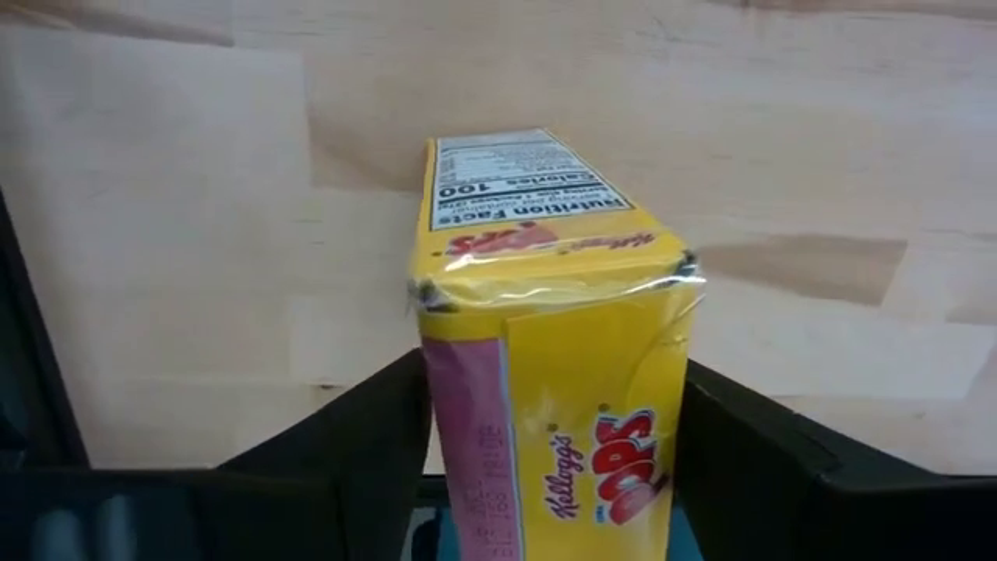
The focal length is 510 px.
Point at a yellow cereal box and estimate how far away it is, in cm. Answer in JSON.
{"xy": [555, 359], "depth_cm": 8.0}
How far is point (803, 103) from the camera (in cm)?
19.1
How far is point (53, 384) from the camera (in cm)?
21.4
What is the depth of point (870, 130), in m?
0.198
